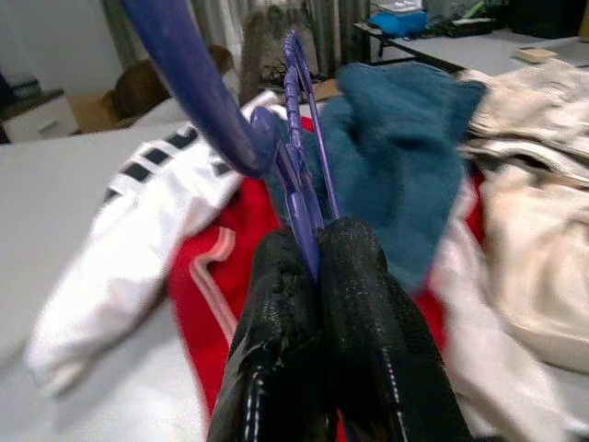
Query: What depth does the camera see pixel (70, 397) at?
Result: 20.7 cm
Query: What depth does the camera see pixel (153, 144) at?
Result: 36.2 cm
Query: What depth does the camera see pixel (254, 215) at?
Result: 27.5 cm
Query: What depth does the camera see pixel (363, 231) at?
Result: 8.2 cm
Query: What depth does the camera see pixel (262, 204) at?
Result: 28.0 cm
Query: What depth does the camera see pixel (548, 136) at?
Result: 30.1 cm
